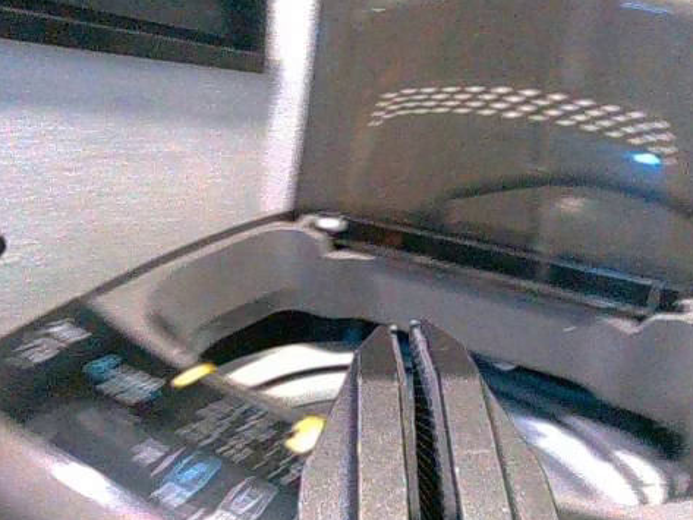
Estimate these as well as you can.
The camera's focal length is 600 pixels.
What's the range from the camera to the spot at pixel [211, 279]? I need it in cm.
49.1 cm.

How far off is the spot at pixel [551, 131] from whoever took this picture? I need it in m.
0.520 m.

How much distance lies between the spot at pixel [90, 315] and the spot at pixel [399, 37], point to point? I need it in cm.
38.6 cm.

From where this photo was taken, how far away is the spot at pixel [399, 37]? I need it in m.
0.569 m.

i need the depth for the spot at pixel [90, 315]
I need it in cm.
35.6 cm.

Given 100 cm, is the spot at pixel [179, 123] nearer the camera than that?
Yep.

